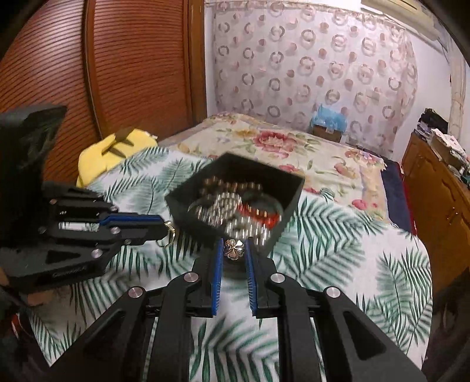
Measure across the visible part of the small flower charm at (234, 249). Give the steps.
Physical span ≈ 1.5 cm
Edges: (233, 260), (235, 239)
Span in the image = √((235 - 233)² + (260 - 239)²) = 21 px
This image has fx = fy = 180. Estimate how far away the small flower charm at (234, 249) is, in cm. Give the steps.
Distance from the camera = focal length · physical span / span in the image = 180 · 1.5 / 21 = 12.9 cm
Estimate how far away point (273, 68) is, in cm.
153.2
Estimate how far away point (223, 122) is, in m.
1.229
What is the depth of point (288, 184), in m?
0.237
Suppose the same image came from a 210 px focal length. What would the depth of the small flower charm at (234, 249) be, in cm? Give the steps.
Distance from the camera = focal length · physical span / span in the image = 210 · 1.5 / 21 = 15.0 cm
